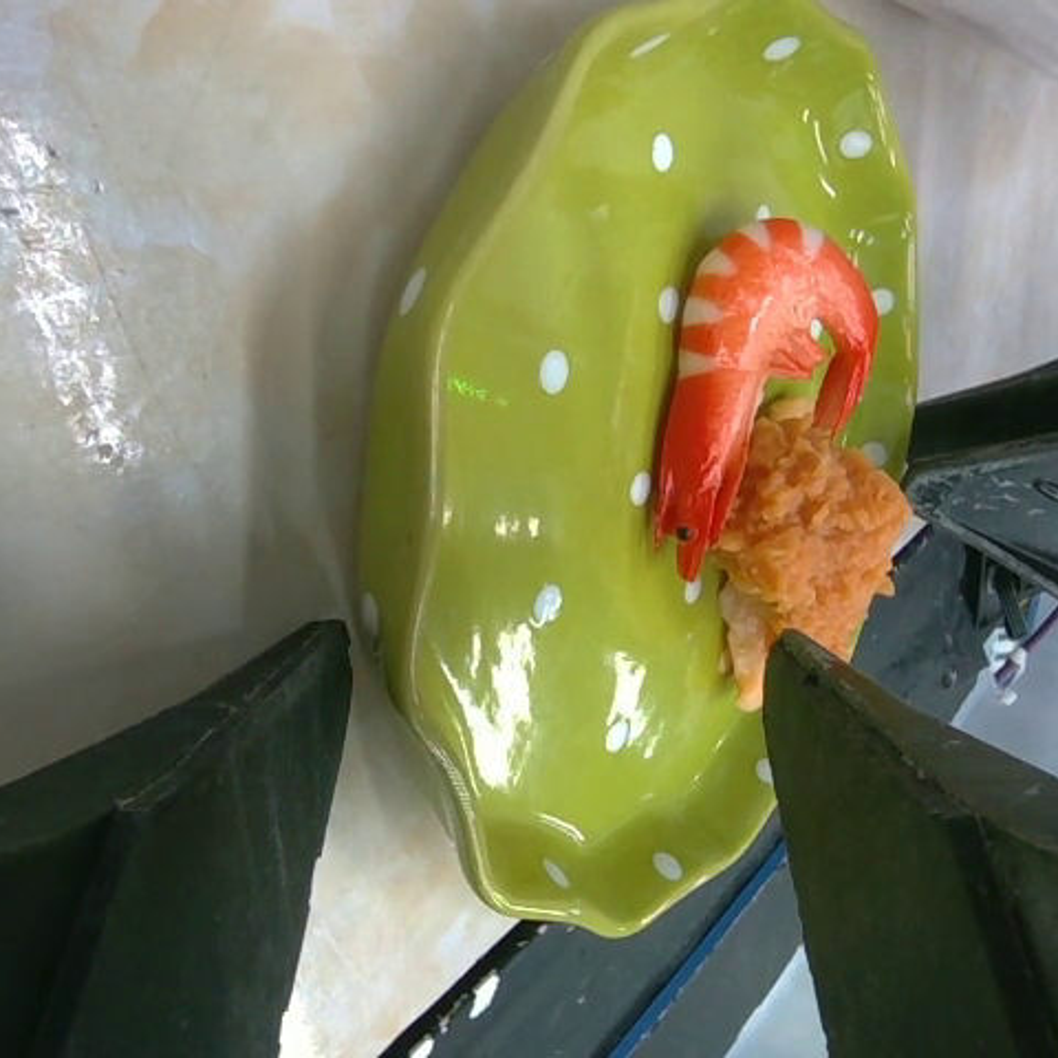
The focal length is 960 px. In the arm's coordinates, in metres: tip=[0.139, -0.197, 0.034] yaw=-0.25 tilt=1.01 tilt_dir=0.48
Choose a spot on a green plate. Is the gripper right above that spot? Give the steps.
Green plate: at (702, 120)
Spot straight below the gripper: (459, 624)
Offset right in the picture ≈ 0.069 m
Offset up in the picture ≈ 0.087 m
Picture right, in the arm's axes = (cos(yaw), sin(yaw)) = (cos(-0.25), sin(-0.25)) = (0.969, -0.247)
Picture up, in the arm's axes = (-sin(yaw), cos(yaw)) = (0.247, 0.969)
Move = offset right · picture right + offset up · picture up = 0.069 · (0.969, -0.247) + 0.087 · (0.247, 0.969) = (0.088, 0.067) m
Target = tip + move = (0.139, -0.197) + (0.088, 0.067) = (0.227, -0.130) m
Distance to move = √(0.088² + 0.067²) = 0.111 m
Lined up (within 0.02 m)? 0.111 ≥ 0.02, so no
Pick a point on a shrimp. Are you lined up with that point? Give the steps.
Shrimp: at (779, 281)
Spot straight below the gripper: (459, 624)
Offset right in the picture ≈ 0.074 m
Offset up in the picture ≈ 0.056 m
Picture right, in the arm's axes = (cos(yaw), sin(yaw)) = (cos(-0.25), sin(-0.25)) = (0.969, -0.247)
Picture up, in the arm's axes = (-sin(yaw), cos(yaw)) = (0.247, 0.969)
Move = offset right · picture right + offset up · picture up = 0.074 · (0.969, -0.247) + 0.056 · (0.247, 0.969) = (0.086, 0.036) m
Target = tip + move = (0.139, -0.197) + (0.086, 0.036) = (0.225, -0.161) m
Distance to move = √(0.086² + 0.036²) = 0.093 m
Lined up (within 0.02 m)? 0.093 ≥ 0.02, so no
